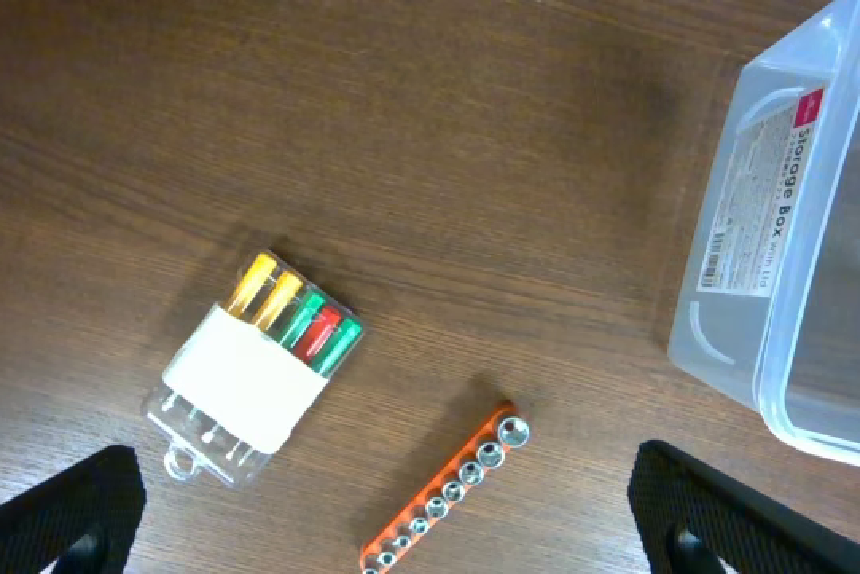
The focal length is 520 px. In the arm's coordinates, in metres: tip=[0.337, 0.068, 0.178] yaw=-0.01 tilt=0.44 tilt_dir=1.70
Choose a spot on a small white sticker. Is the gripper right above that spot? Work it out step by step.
Small white sticker: pixel (747, 236)
Where the gripper would land: (410, 342)
Gap right in the image ≈ 0.140 m
Gap up in the image ≈ 0.054 m
Image right, in the arm's axes = (cos(yaw), sin(yaw)) = (cos(-0.01), sin(-0.01)) = (1.000, -0.010)
Image up, in the arm's axes = (-sin(yaw), cos(yaw)) = (0.010, 1.000)
Move = gap right × image right + gap up × image up = 0.140 × (1.000, -0.010) + 0.054 × (0.010, 1.000) = (0.141, 0.053) m
New position = tip + move = (0.337, 0.068) + (0.141, 0.053) = (0.478, 0.121) m
Length of the move = √(0.141² + 0.053²) = 0.151 m
Lined up (within 0.02 m)? 0.151 ≥ 0.02, so no
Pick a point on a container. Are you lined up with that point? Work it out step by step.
Container: pixel (787, 311)
Where the gripper would land: (410, 342)
Gap right in the image ≈ 0.132 m
Gap up in the image ≈ 0.026 m
Image right, in the arm's axes = (cos(yaw), sin(yaw)) = (cos(-0.01), sin(-0.01)) = (1.000, -0.010)
Image up, in the arm's axes = (-sin(yaw), cos(yaw)) = (0.010, 1.000)
Move = gap right × image right + gap up × image up = 0.132 × (1.000, -0.010) + 0.026 × (0.010, 1.000) = (0.132, 0.025) m
New position = tip + move = (0.337, 0.068) + (0.132, 0.025) = (0.469, 0.093) m
Length of the move = √(0.132² + 0.025²) = 0.134 m
Lined up (within 0.02 m)? 0.134 ≥ 0.02, so no
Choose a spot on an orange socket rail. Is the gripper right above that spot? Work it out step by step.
Orange socket rail: pixel (383, 544)
Where the gripper would land: (410, 342)
Gap right in the image ≈ -0.013 m
Gap up in the image ≈ -0.107 m
Image right, in the arm's axes = (cos(yaw), sin(yaw)) = (cos(-0.01), sin(-0.01)) = (1.000, -0.010)
Image up, in the arm's axes = (-sin(yaw), cos(yaw)) = (0.010, 1.000)
Move = gap right × image right + gap up × image up = -0.013 × (1.000, -0.010) + (-0.107) × (0.010, 1.000) = (-0.014, -0.107) m
New position = tip + move = (0.337, 0.068) + (-0.014, -0.107) = (0.323, -0.039) m
Length of the move = √((-0.014)² + (-0.107)²) = 0.108 m
Lined up (within 0.02 m)? 0.108 ≥ 0.02, so no
